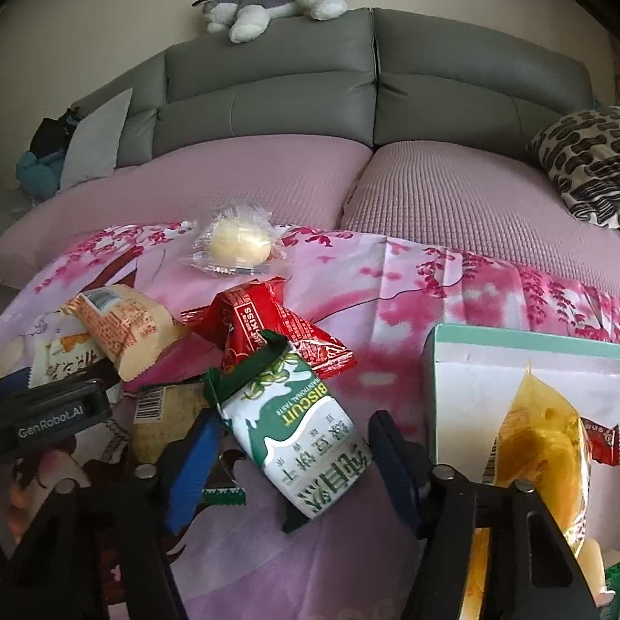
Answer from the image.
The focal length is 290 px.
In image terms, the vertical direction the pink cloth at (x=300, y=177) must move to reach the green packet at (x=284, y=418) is down.
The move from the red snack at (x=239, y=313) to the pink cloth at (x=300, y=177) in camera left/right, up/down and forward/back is 40 mm right, 242 mm up and 281 mm forward.
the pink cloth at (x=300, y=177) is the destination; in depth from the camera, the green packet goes farther
